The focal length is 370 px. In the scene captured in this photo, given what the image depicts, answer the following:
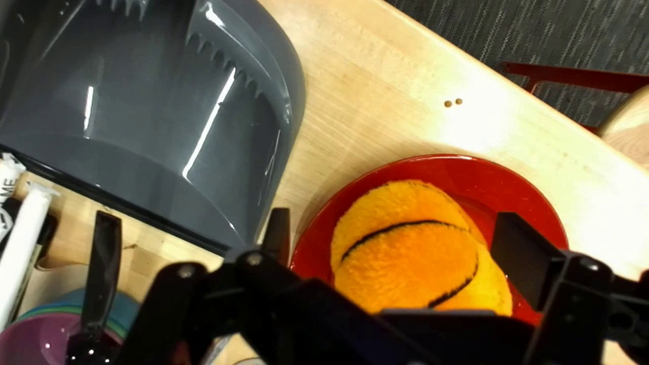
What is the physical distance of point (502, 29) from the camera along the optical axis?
1.23m

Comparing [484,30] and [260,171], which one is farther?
[484,30]

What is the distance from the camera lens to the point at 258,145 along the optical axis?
1.027ft

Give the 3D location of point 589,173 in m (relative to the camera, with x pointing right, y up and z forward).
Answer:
(0.242, 0.009, 0.340)

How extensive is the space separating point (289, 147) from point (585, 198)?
0.28 m

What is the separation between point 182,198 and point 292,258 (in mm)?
110

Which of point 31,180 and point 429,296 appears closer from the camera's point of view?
point 429,296

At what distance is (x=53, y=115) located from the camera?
29.9 cm

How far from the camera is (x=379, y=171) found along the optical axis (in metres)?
0.30

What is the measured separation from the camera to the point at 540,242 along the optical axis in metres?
0.13

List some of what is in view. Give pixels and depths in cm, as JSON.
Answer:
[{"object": "ball", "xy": [400, 249], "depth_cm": 22.3}]

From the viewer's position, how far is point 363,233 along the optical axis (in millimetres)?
247

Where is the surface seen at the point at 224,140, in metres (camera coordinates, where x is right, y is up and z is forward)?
(-0.084, 0.036, 0.311)

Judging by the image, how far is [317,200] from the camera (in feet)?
1.11

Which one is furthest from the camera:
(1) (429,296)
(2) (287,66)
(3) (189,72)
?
(3) (189,72)

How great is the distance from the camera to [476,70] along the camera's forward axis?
1.021 feet

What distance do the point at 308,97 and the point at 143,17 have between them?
137 mm

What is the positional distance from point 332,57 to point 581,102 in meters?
1.29
